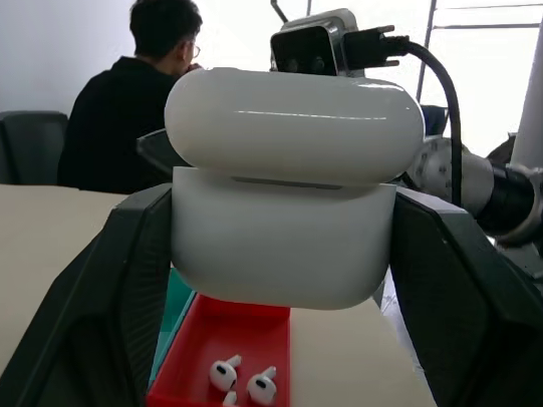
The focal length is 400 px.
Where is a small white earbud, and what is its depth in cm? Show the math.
Position in the image: (222, 371)
Edge pixels: (210, 368), (236, 374)
Span in pixels = √((236 - 210)² + (374 - 368)²) = 27 px
Actual span ≈ 2.0 cm
Distance = focal length · actual span / span in pixels = 400 · 2.0 / 27 = 29.6 cm
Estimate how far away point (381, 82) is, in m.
0.083
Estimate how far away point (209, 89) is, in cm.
8.1
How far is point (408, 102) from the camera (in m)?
0.080
